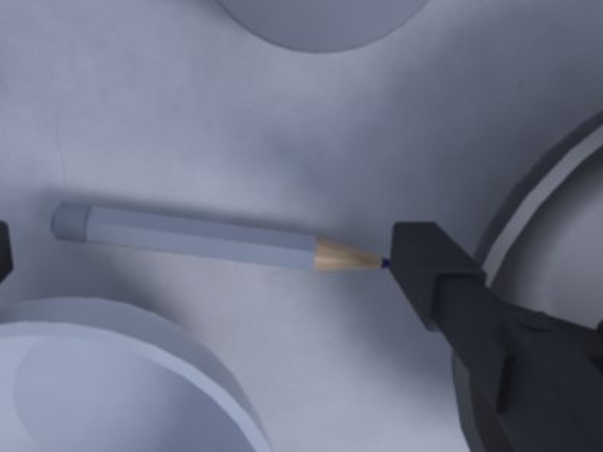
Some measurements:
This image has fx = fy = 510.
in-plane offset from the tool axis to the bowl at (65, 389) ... Left by 1.5 inches, then down by 2.0 inches.
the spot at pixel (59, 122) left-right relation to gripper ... Left.
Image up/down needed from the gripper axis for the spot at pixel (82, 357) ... Down.
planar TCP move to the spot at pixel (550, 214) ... Right by 3.3 inches, then up by 0.1 inches.
